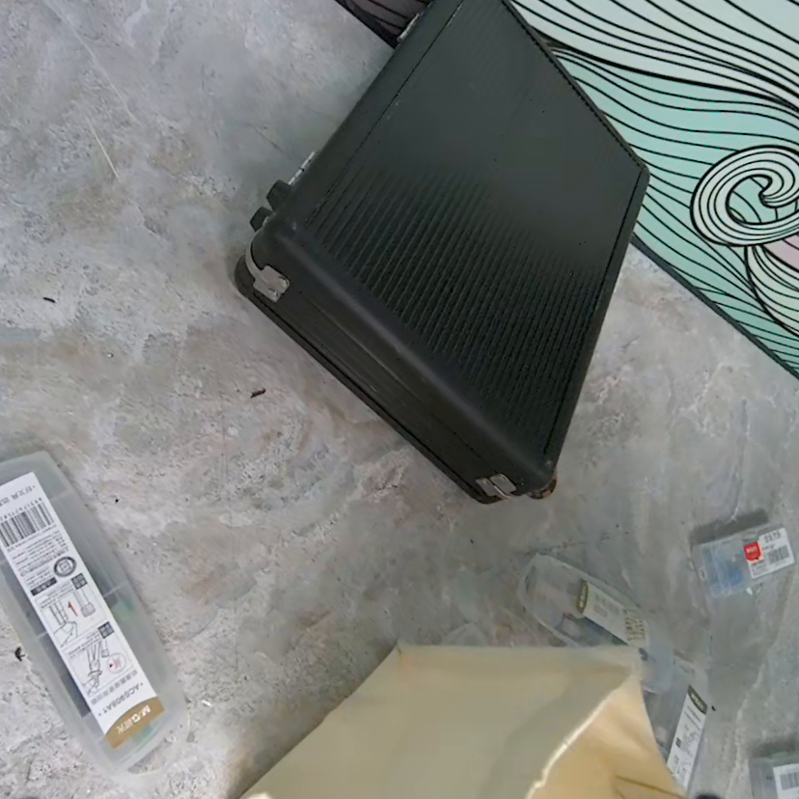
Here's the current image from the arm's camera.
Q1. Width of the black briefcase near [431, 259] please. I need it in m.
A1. 0.203

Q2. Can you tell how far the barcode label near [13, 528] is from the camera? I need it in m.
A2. 0.270

